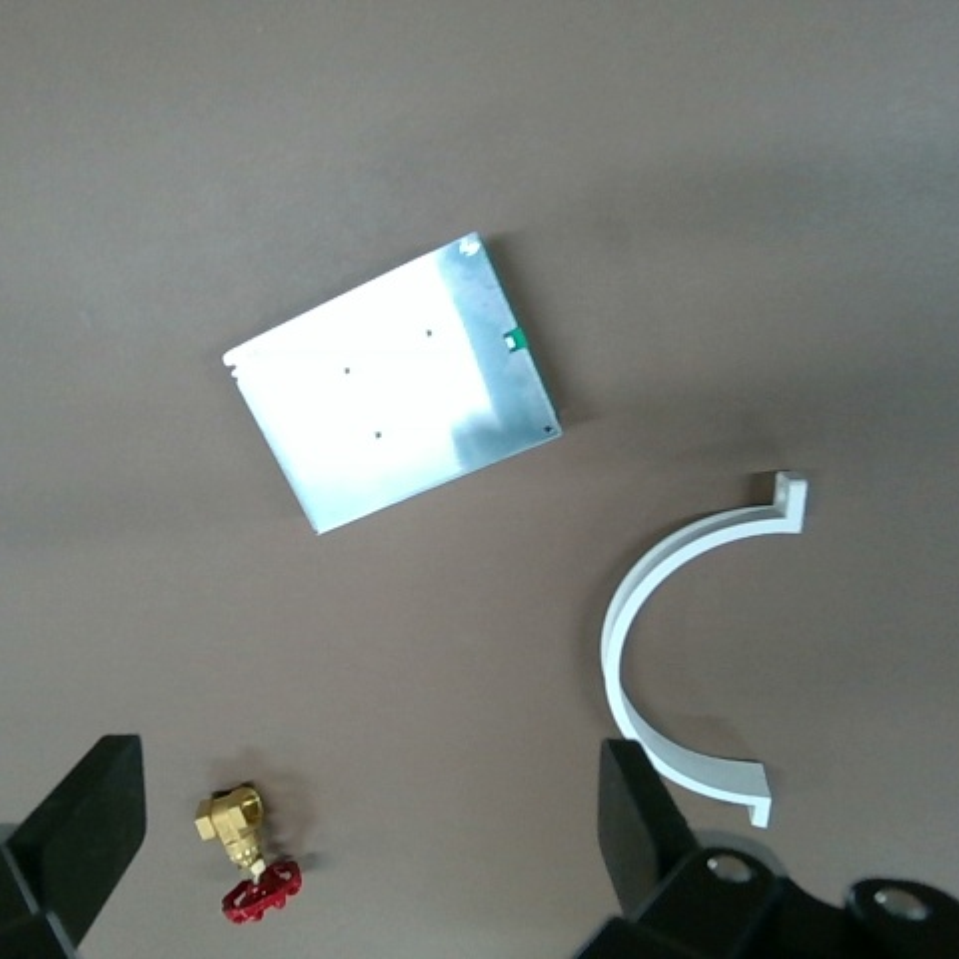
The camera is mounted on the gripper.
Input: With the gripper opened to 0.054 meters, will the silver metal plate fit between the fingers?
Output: no
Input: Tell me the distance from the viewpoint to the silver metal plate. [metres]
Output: about 0.355 meters
